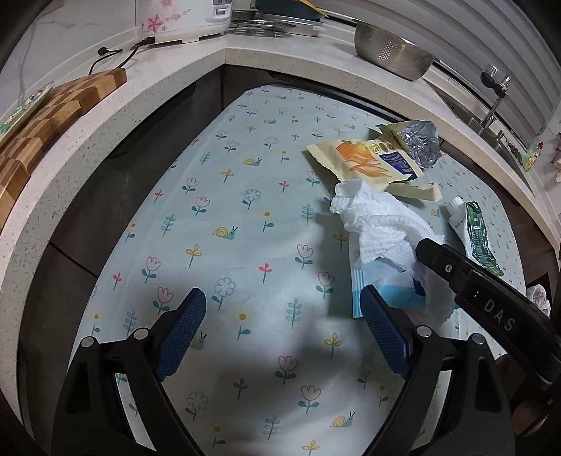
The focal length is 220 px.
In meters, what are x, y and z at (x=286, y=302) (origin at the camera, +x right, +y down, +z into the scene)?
(0.004, 0.059, 0.164)

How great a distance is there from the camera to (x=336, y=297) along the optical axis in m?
0.17

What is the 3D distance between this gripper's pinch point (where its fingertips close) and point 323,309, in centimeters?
5.7

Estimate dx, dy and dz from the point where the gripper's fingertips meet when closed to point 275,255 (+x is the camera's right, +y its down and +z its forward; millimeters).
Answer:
(-5, -11, 54)

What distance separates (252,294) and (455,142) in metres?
0.50

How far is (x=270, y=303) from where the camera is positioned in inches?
6.38

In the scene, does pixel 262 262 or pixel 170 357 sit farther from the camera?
pixel 262 262

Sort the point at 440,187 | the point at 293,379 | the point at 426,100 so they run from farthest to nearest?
the point at 426,100, the point at 440,187, the point at 293,379

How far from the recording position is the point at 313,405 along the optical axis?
12.1 centimetres

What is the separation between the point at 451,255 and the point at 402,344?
0.08m

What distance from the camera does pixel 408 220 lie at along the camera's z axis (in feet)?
0.47

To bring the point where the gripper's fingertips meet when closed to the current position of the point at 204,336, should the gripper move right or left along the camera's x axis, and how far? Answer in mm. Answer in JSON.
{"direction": "left", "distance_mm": 58}

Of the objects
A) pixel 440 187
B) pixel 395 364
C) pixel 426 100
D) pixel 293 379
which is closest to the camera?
pixel 395 364

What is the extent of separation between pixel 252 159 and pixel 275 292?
0.15 m

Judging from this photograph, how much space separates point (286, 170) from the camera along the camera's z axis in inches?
9.45

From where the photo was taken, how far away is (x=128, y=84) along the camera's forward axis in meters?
0.19

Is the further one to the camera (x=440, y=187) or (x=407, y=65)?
(x=407, y=65)

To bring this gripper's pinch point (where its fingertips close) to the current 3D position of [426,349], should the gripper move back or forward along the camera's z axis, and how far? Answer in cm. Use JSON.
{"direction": "back", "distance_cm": 7.5}

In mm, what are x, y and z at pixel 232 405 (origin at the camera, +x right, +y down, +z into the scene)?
(-36, 129, 115)

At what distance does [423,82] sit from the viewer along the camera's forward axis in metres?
0.50

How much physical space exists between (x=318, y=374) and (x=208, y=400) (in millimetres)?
86

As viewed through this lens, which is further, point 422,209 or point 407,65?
point 407,65

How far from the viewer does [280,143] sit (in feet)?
0.87

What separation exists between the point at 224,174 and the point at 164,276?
4.90 inches

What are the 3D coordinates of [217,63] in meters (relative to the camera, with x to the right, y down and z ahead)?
(-0.121, -0.309, 0.308)

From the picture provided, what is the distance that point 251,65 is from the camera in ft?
1.09

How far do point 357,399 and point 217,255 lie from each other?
17.0 centimetres
